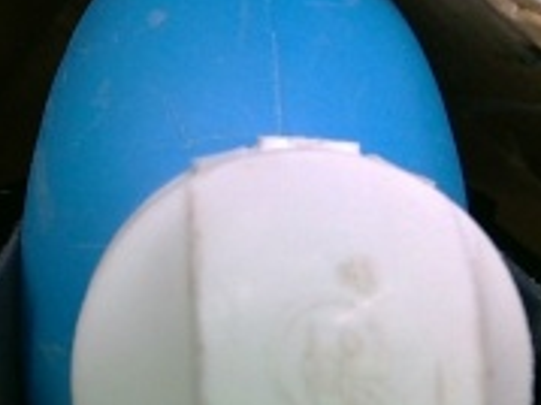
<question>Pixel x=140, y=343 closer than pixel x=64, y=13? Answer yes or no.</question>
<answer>Yes</answer>
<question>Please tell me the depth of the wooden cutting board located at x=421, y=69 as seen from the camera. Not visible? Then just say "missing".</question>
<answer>missing</answer>
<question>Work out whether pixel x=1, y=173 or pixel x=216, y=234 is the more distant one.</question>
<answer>Pixel x=1, y=173</answer>
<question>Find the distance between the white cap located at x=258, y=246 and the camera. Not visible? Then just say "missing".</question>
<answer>About 57 mm</answer>
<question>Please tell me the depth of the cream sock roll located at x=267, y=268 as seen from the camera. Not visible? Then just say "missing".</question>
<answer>missing</answer>
